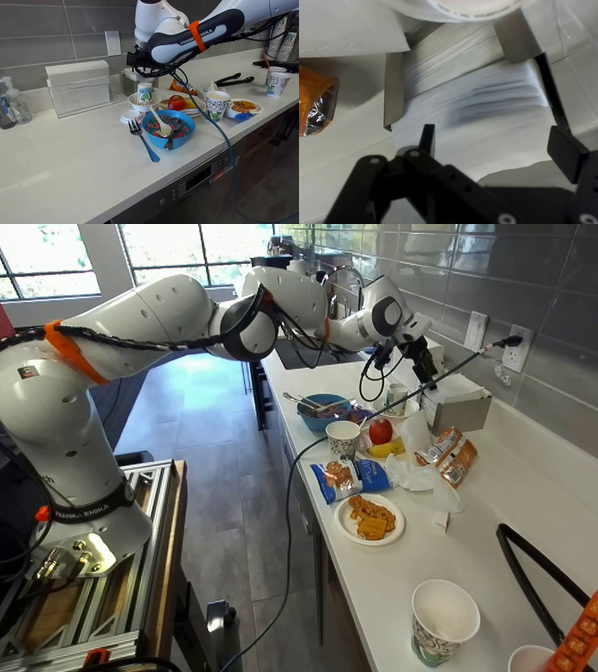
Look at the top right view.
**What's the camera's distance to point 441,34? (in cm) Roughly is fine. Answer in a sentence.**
Point 441,34 is at a depth of 23 cm.

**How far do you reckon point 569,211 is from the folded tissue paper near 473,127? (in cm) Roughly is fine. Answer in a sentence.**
The distance of point 569,211 from the folded tissue paper near 473,127 is about 11 cm.

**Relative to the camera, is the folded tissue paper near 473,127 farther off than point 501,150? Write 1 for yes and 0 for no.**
0

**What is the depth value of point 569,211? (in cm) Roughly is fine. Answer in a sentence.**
The photo places point 569,211 at a depth of 7 cm.

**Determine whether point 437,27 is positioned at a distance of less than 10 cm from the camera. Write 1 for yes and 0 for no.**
0

